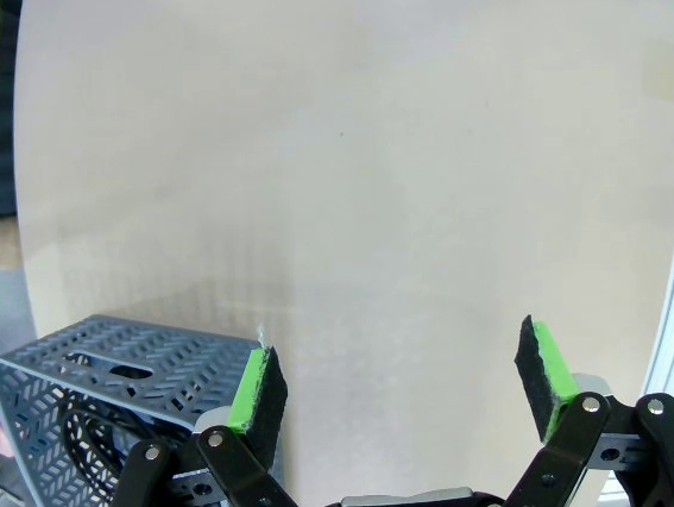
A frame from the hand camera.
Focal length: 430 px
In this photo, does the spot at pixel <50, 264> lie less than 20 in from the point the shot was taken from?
Yes.
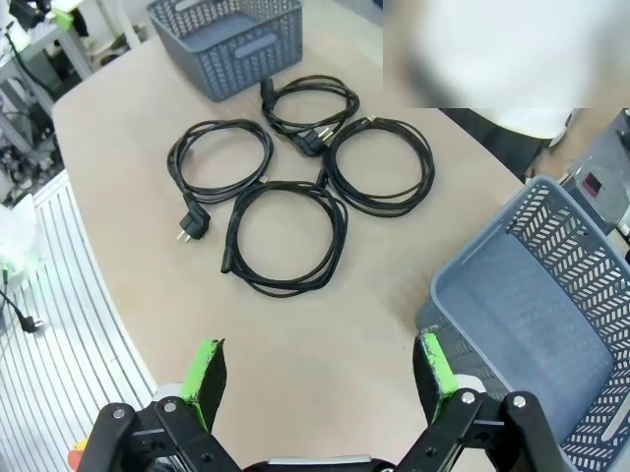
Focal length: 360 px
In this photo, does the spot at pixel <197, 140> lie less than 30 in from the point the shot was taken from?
Yes.
